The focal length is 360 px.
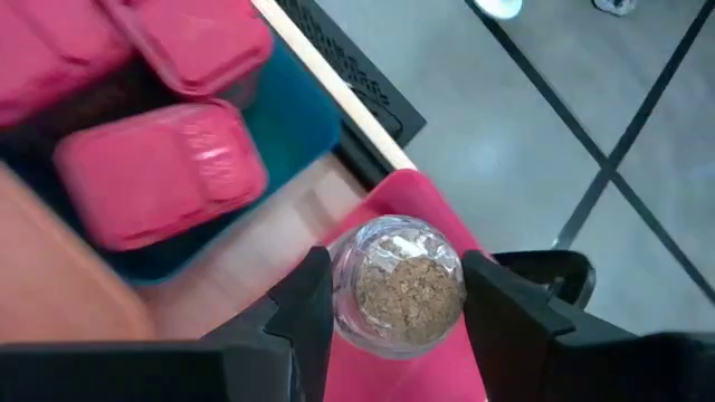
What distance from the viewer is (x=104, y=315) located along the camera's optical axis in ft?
0.380

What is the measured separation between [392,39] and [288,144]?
1.207 metres

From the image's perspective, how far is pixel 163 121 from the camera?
12.4 cm

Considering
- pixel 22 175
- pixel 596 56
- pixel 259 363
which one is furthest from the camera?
pixel 596 56

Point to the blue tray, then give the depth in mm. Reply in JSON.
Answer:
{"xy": [302, 133], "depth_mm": 235}

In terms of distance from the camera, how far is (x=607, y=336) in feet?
0.193

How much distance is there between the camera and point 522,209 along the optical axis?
1388mm

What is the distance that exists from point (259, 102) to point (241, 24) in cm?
9.0

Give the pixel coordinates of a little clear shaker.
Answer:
(399,278)

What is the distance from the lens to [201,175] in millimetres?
127

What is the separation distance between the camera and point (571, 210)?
1.490 metres

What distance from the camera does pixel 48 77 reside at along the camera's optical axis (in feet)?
0.383

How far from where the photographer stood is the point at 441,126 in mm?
1311

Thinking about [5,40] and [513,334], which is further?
[5,40]

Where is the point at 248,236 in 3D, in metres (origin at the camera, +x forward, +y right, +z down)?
(0.221, -0.069, 0.020)

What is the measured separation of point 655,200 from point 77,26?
2169 mm

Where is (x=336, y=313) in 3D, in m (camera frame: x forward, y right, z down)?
(0.105, -0.007, 0.032)

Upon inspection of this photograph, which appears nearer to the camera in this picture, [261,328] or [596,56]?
[261,328]

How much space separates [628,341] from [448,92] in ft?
4.590
